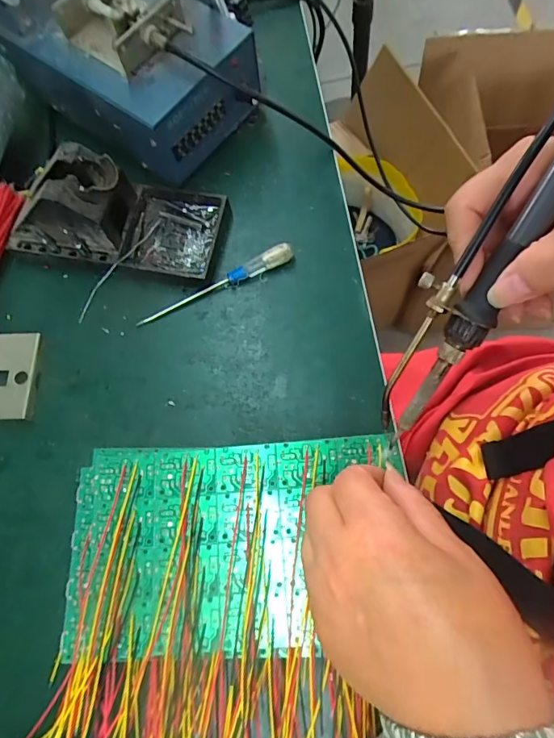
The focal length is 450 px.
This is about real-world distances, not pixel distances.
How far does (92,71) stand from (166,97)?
0.063m

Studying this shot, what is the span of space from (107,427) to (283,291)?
0.159m

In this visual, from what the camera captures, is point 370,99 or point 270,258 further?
point 370,99

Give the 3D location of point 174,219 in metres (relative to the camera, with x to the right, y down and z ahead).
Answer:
(-0.080, -0.117, 0.353)

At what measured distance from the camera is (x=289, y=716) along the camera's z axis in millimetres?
230

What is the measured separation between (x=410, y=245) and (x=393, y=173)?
20.5cm

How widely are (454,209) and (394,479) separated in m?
0.135

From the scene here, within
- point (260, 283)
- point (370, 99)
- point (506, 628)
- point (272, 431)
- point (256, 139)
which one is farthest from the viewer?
point (370, 99)

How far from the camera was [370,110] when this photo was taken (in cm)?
80.2

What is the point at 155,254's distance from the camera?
349mm

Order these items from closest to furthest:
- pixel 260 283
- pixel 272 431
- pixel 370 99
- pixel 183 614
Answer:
pixel 183 614, pixel 272 431, pixel 260 283, pixel 370 99

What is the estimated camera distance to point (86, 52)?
32.8 centimetres

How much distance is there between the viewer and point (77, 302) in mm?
347

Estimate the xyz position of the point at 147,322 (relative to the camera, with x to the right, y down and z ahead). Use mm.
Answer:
(-96, -35, 337)

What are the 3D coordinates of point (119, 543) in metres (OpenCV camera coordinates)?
(-0.086, 0.095, 0.252)

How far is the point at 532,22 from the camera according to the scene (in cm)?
163.2

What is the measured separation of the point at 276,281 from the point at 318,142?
12.8 cm

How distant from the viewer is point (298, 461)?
0.260 metres

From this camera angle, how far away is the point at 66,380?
1.073ft

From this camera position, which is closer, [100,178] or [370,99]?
[100,178]

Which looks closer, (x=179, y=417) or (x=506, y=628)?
(x=506, y=628)

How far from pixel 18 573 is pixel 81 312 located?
0.594ft

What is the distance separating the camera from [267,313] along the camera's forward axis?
0.335 m
